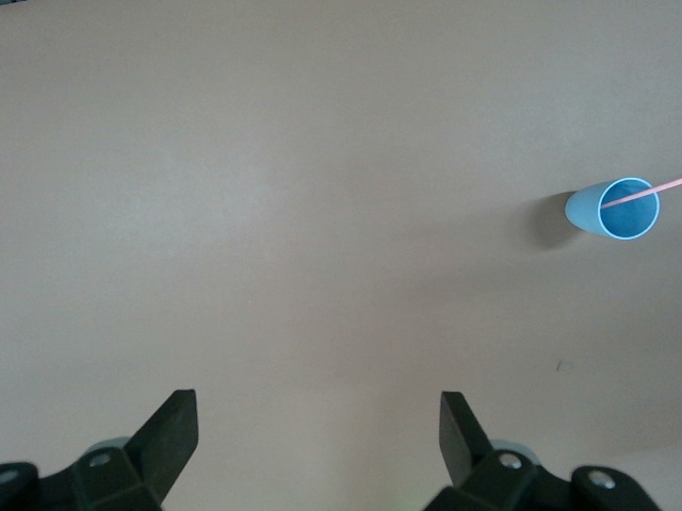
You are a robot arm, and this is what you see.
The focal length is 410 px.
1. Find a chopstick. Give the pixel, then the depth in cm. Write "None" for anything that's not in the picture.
(650, 191), 49.6 centimetres
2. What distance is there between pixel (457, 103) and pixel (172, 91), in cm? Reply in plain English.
My estimate is 41.4 centimetres.
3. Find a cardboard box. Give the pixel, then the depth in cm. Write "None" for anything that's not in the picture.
None
